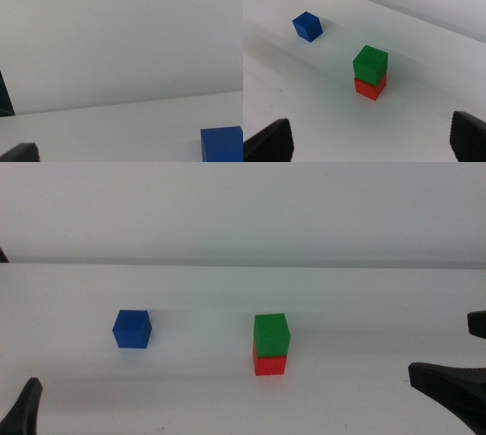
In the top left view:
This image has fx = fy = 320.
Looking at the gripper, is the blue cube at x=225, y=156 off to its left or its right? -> From what I can see, right.
